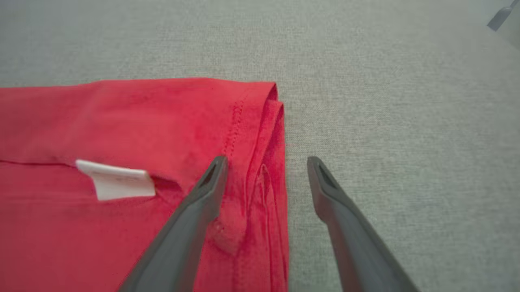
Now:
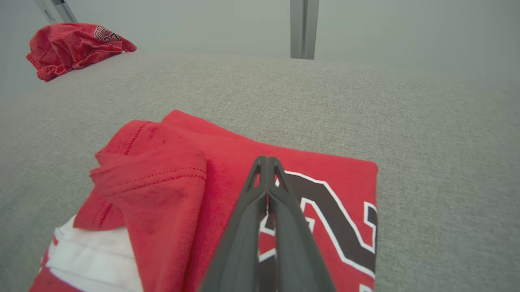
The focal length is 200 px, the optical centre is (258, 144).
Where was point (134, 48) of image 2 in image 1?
out of view
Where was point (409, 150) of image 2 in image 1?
[229, 54]
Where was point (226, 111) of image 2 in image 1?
[36, 57]
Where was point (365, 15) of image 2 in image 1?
out of view
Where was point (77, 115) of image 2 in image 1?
out of view
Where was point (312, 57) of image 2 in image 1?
out of view
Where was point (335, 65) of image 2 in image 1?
out of view
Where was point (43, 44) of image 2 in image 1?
out of view
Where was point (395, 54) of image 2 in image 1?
out of view
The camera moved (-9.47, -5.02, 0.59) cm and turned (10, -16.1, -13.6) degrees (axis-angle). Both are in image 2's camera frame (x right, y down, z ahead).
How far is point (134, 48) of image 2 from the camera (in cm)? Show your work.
In image 1: out of view, so can't triangulate
Depth ~ 57.5 cm
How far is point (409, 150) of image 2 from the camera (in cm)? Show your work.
In image 1: (229, 54)
Lens distortion: small
Without the rotation = (229, 54) rotated by (-10, 16.1, 13.6) degrees = (302, 95)
Disparity in x = 302 - 409 = -107 px
Pixels from centre = 302 - 258 = 44 px
Depth = (focal length * move right - pixels from centre * move ahead) / disparity = (200 * (-9.47) - 44 * 0.59) / (-107) = (-1894 - 25.96) / (-107) = -1919.96 / (-107) = 17.9 cm
